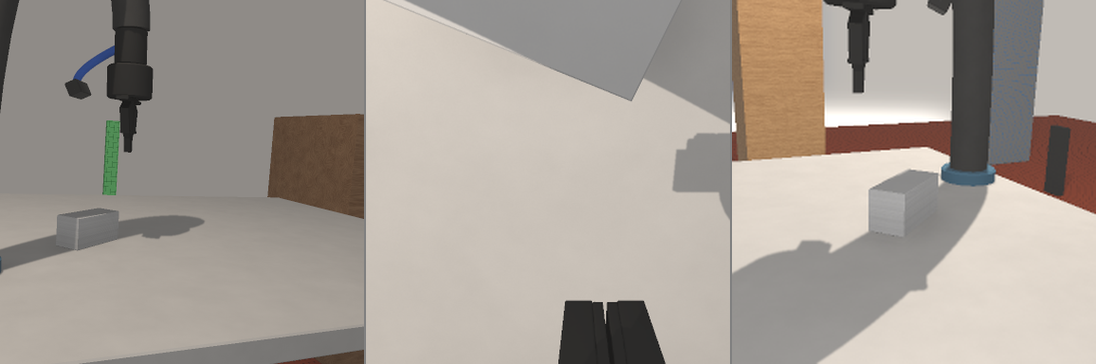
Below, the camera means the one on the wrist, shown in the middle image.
Range to the point at (469, 62)?
A. 25.0 cm
B. 17.6 cm
A
The point at (434, 249) — depth?
A. 21.5 cm
B. 30.4 cm
B
how much behind the point at (530, 13) is the point at (686, 58)
A. 3.3 cm
B. 5.8 cm
B
Give me the depth of the point at (533, 236).
A. 15.8 cm
B. 29.8 cm
B
Report the depth value at the point at (589, 170).
A. 27.7 cm
B. 14.7 cm
A
what's the real distance the point at (589, 170) to the point at (533, 236)
A. 5.3 cm
B. 3.0 cm
A
Please tell me the depth of the point at (583, 68) as seen from the camera.
A. 67.3 cm
B. 36.4 cm
C. 19.7 cm
D. 10.7 cm
C
Work out how far the point at (434, 249) is from the point at (530, 13).
A. 38.0 cm
B. 25.1 cm
C. 10.9 cm
D. 16.6 cm
D
